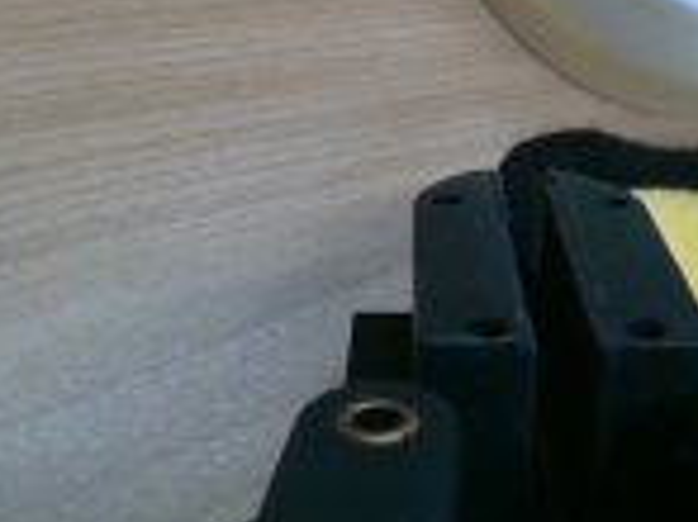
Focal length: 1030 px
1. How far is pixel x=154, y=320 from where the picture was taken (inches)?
It's 5.0 in away.
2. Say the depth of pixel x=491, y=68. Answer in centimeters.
It's roughly 17.5 cm from the lens.
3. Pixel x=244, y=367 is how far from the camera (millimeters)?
That's 127 mm.
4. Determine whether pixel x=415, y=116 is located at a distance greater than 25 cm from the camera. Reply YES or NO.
NO
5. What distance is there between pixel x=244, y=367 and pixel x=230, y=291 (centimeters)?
Around 1.1 cm.
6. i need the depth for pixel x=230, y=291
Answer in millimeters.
Pixel x=230, y=291 sits about 132 mm away.
